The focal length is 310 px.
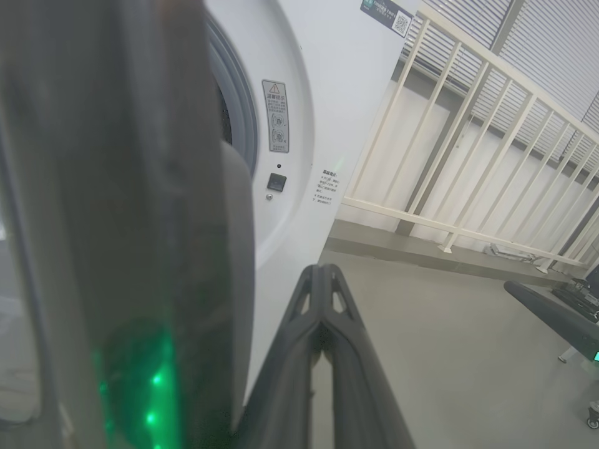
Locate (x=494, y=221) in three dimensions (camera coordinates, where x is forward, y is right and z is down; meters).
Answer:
(1.871, 1.267, -0.018)

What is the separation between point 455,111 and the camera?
4.976 feet

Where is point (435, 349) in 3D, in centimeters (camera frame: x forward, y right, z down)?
(100.2, 47.5, 43.8)

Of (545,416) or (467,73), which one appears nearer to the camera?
(545,416)

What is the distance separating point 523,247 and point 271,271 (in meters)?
2.251

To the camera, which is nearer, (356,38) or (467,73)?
(356,38)

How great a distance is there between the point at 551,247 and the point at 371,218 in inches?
59.63

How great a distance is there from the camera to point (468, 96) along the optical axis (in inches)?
57.39

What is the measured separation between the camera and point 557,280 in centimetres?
205.7

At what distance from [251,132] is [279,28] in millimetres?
116

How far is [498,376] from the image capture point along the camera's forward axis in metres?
0.959

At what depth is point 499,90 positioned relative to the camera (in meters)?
1.485

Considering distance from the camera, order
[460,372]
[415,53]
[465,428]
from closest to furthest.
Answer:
[465,428] < [460,372] < [415,53]

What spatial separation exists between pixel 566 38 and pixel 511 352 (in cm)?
169.8

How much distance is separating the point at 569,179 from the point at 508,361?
152.5 cm

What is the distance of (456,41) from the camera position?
119.7cm

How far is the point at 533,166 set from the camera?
5.699 ft

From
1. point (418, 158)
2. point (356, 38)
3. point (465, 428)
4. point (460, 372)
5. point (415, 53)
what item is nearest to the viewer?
point (356, 38)

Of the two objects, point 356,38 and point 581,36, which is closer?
point 356,38

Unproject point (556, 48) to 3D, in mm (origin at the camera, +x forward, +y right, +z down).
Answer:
(1526, 1391, -968)

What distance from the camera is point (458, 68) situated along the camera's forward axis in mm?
1397

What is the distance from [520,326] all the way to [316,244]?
4.856 feet

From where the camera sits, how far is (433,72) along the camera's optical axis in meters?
1.378
